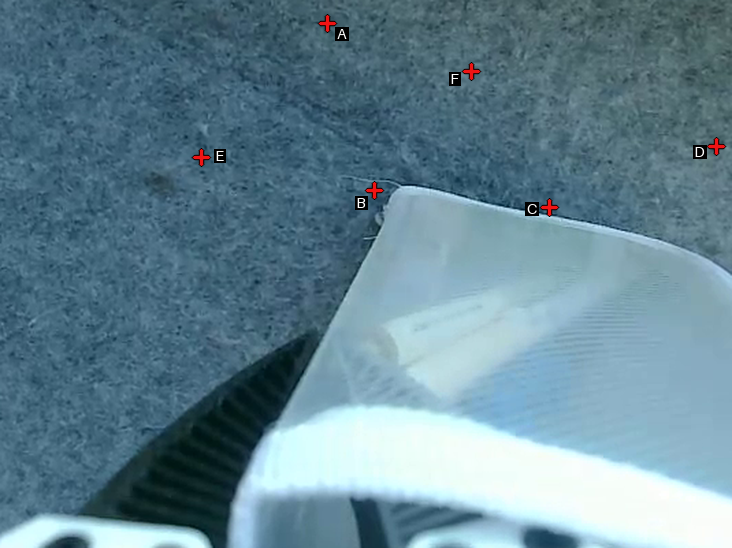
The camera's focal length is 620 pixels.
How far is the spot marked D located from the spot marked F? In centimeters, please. Approx. 9.5 cm.
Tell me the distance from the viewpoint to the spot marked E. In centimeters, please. Approx. 22.9 cm.
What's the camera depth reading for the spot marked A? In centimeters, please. Approx. 22.8 cm.
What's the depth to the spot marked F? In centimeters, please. Approx. 23.1 cm.
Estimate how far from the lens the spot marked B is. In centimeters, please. Approx. 23.1 cm.
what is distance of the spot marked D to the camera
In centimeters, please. Approx. 23.5 cm.
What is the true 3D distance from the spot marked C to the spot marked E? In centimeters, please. Approx. 13.2 cm.
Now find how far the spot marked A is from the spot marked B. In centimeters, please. Approx. 6.4 cm.
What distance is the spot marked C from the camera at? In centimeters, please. Approx. 23.4 cm.
